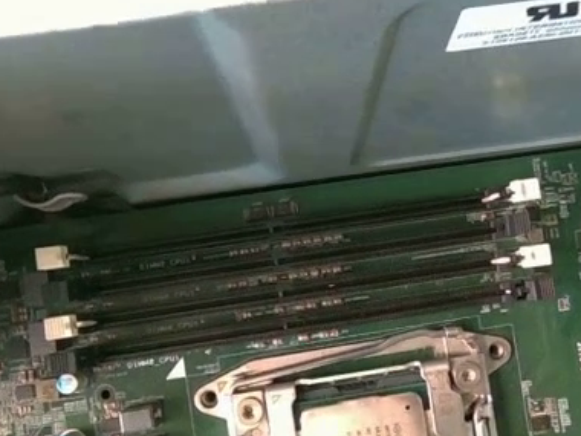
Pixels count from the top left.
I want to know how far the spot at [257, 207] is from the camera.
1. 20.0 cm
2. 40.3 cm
1. 20.0 cm
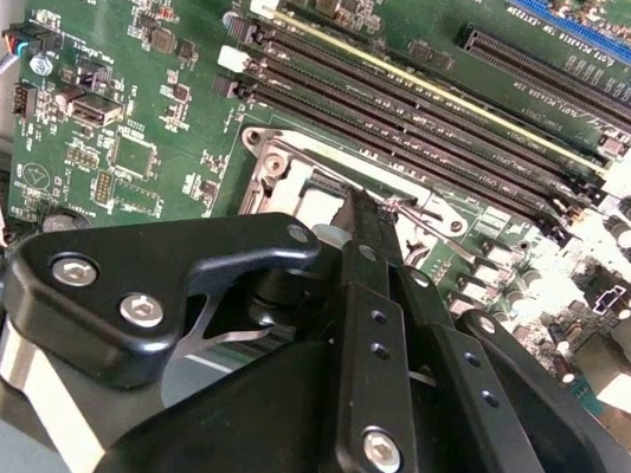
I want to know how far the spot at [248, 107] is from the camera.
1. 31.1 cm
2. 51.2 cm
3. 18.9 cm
3. 18.9 cm
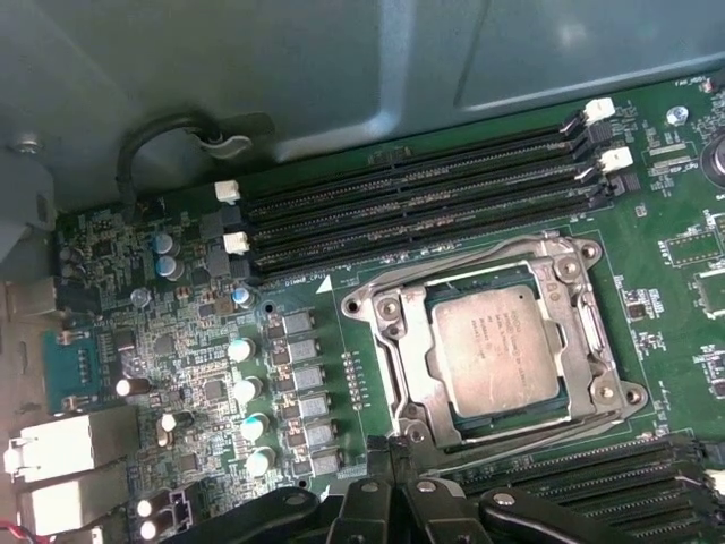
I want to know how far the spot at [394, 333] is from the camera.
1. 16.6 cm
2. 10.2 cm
1. 16.6 cm
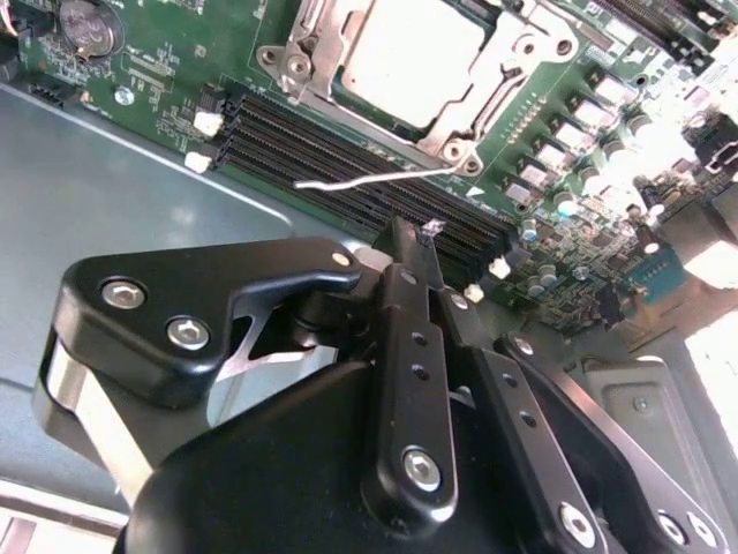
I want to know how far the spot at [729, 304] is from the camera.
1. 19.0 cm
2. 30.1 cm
1. 19.0 cm
